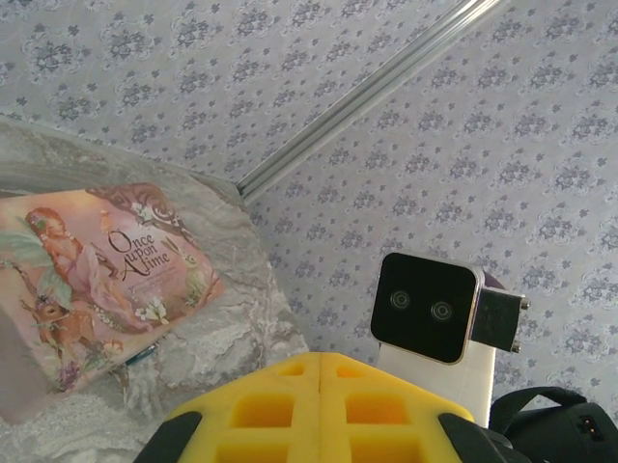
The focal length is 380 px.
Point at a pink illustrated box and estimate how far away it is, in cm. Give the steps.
Location: (103, 269)
Endpoints: (22, 197), (119, 363)
Apparent size = √((119 − 22)² + (363 − 197)²) = 192 px
Physical size ≈ 17.9 cm
Depth = focal length × physical size / apparent size = 380 × 17.9 / 192 = 35.4 cm
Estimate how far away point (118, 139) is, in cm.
62.8
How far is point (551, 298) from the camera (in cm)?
62.5
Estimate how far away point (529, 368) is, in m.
0.632
